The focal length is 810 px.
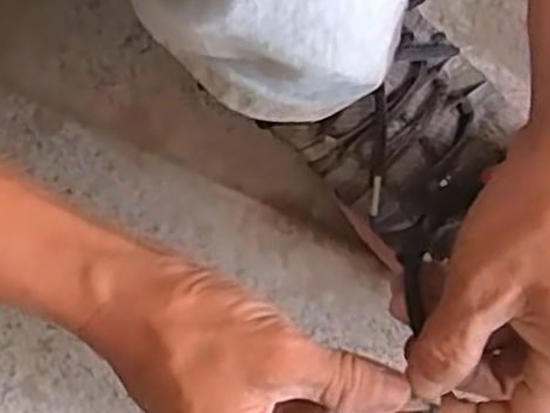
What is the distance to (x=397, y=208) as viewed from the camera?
404 mm

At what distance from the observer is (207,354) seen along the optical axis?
31.2 centimetres

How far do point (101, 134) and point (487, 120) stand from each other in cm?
22.1

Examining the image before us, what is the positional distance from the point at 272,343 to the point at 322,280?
0.137 meters

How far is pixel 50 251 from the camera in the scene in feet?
1.030

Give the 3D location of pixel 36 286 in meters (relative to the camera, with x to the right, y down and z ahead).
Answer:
(-0.084, 0.029, 0.310)

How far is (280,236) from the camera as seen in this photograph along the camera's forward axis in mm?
457

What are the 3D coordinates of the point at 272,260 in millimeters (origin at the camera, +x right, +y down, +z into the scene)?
(0, 29, 454)

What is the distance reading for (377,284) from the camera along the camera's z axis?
445 millimetres

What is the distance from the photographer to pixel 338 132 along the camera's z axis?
388 mm

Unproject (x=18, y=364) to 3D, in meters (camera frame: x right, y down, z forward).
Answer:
(-0.133, 0.083, 0.454)

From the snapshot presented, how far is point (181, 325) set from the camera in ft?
1.022

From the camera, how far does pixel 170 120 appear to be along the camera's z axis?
0.482m

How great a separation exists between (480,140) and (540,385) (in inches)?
5.64

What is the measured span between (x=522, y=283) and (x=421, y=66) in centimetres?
14.6

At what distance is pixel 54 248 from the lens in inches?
12.39
